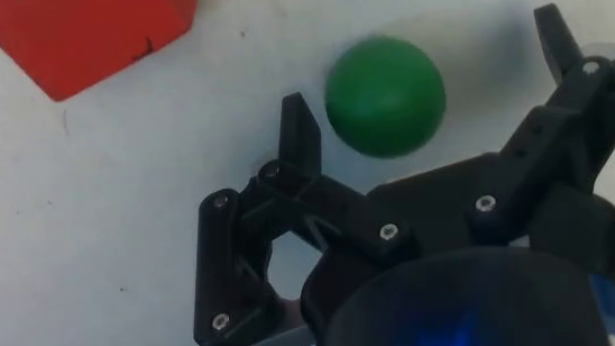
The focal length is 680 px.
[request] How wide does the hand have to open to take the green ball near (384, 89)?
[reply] To fit around the green ball near (384, 89), the fingers should spread 4.1 cm.
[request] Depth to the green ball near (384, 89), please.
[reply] From where the picture was taken, the green ball near (384, 89) is about 23.0 cm away.
